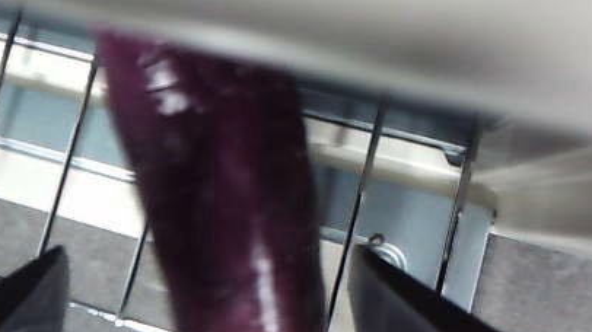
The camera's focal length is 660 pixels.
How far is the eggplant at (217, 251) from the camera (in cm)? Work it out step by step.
True size ≈ 3.0 cm
Edges: (161, 267), (317, 223)
Apparent size = √((317 - 161)² + (267 - 223)²) = 162 px
Distance from the camera = focal length · true size / apparent size = 660 · 3.0 / 162 = 12.2 cm
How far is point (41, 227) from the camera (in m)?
0.241
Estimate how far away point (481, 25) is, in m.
0.083
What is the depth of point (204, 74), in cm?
11.7
